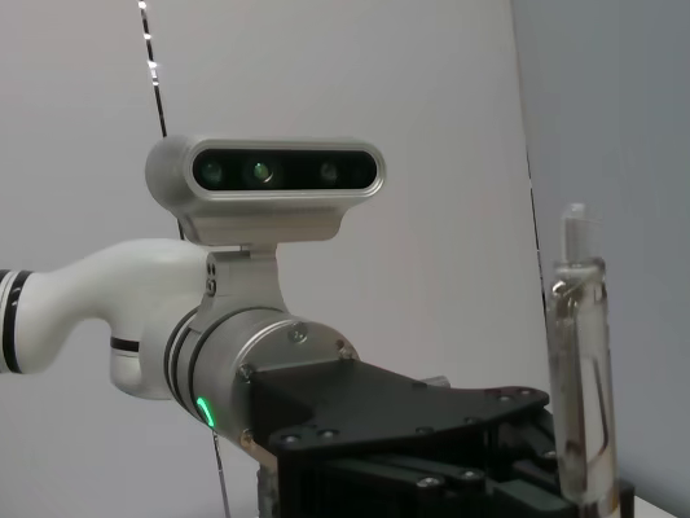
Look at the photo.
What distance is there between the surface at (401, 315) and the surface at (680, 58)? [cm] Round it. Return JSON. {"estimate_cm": 38}
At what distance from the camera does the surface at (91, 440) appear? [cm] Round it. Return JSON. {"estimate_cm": 79}
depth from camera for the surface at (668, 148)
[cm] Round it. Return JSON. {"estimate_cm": 66}
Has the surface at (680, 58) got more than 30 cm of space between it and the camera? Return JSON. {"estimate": true}
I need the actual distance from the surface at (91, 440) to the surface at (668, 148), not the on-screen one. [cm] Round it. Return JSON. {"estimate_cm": 61}
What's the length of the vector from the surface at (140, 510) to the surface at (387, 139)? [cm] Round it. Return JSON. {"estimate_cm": 47}
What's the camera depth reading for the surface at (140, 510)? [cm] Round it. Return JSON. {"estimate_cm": 81}
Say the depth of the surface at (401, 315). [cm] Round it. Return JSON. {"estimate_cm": 87}
